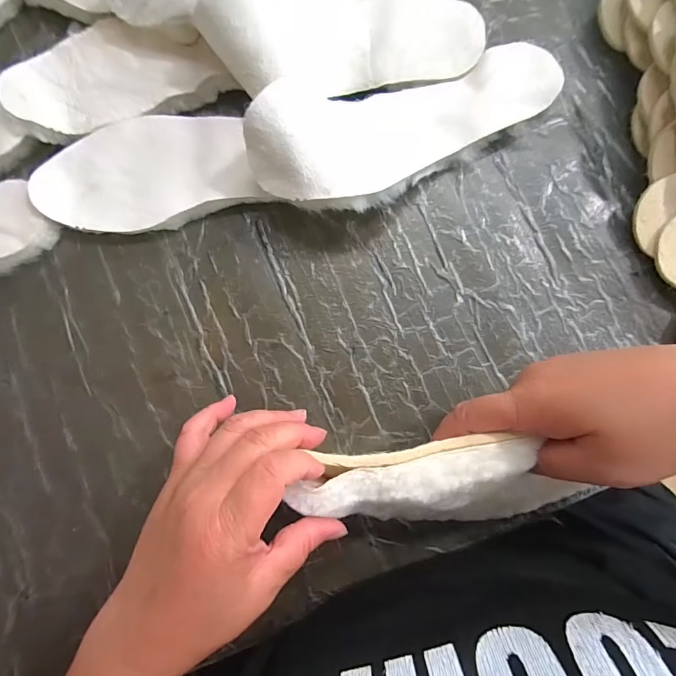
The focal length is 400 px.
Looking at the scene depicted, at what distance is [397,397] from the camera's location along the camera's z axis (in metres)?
0.32

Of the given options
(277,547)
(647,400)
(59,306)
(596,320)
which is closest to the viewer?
(647,400)

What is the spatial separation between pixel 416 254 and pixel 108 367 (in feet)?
0.90

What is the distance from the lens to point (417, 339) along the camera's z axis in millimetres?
320

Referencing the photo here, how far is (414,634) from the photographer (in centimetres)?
20.2

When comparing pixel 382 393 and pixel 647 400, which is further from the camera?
pixel 382 393

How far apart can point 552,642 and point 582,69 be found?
0.40m

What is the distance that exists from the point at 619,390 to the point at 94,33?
18.74 inches

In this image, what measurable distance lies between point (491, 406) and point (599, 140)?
255mm

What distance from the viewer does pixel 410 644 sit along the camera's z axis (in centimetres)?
19.5

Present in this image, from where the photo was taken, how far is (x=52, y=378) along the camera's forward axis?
1.111ft

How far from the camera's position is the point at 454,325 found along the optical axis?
31.8cm

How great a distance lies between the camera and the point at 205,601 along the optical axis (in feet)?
0.60

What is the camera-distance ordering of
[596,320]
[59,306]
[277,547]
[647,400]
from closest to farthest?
[647,400], [277,547], [596,320], [59,306]

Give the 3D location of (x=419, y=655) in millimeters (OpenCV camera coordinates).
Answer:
(39, 150, 190)

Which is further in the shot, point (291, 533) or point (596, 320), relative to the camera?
point (596, 320)

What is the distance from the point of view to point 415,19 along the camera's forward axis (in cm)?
32.4

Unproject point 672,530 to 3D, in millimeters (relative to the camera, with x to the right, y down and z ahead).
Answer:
(292, 169, 351)

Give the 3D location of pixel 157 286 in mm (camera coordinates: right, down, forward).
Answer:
(-153, -44, 341)

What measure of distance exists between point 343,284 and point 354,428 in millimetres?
116

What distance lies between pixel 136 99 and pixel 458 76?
0.886ft

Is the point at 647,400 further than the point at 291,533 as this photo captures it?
No

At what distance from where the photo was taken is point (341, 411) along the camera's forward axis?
319 mm
